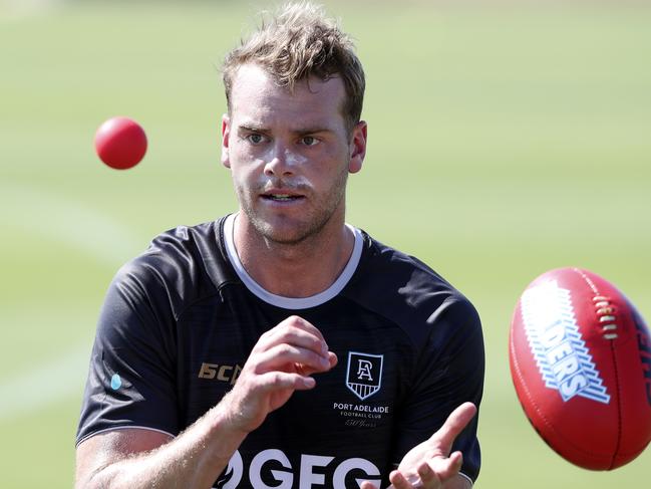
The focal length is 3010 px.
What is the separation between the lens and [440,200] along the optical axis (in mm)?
28906

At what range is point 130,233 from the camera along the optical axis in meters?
26.0

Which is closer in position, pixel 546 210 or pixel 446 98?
pixel 546 210

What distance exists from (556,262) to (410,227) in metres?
2.46

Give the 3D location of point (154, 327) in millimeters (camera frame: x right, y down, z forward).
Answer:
(-549, 268, 9687)

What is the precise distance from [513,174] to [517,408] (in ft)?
42.6

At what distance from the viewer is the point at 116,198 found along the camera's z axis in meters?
29.1

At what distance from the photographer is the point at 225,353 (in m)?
9.76

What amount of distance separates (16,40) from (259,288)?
46111 millimetres

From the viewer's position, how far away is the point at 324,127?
9.53m

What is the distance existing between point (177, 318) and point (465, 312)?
1.00 m

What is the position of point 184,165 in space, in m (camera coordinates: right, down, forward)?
(-1.49, -0.84, 31.78)

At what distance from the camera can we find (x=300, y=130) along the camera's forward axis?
9.43 m

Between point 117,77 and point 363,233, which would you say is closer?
point 363,233

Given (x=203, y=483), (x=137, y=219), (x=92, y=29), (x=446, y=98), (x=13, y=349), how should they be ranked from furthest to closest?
(x=92, y=29)
(x=446, y=98)
(x=137, y=219)
(x=13, y=349)
(x=203, y=483)

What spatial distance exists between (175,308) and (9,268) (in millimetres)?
14748

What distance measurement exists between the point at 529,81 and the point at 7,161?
15247 mm

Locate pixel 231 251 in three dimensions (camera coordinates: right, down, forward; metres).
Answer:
(-0.31, 0.02, 10.05)

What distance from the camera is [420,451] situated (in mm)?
8586

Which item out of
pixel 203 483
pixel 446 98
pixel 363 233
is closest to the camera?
pixel 203 483

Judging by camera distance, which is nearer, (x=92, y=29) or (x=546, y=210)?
(x=546, y=210)

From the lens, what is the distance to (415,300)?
10.0m

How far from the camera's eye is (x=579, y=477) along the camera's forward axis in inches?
655
